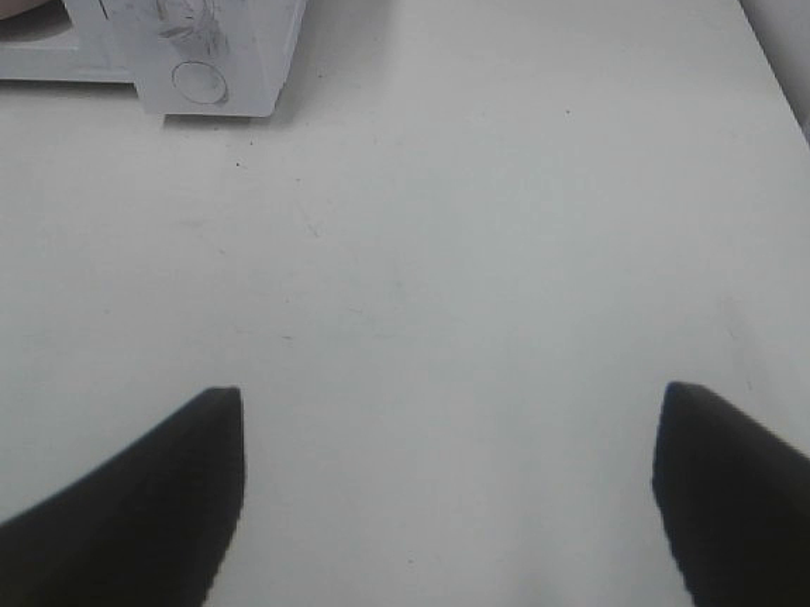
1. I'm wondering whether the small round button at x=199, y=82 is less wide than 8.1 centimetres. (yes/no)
Yes.
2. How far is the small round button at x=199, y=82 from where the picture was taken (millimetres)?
Maybe 492 millimetres.
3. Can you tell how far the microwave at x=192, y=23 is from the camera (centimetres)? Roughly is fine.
Looks like 44 centimetres.
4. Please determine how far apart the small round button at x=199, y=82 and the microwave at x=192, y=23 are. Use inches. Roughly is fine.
I'd say 2 inches.
